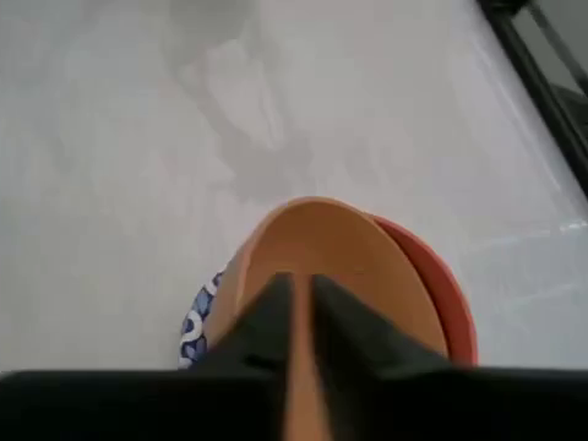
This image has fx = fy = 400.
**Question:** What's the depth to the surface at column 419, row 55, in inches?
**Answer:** roughly 23.0 inches

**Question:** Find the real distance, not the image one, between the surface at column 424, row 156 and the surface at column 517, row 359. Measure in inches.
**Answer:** roughly 9.3 inches

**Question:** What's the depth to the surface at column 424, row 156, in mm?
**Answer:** roughly 485 millimeters

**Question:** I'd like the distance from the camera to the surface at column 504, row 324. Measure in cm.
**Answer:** roughly 39.0 centimeters

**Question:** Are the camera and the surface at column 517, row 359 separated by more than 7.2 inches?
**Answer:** yes

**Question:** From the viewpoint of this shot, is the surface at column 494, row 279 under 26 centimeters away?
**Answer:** no

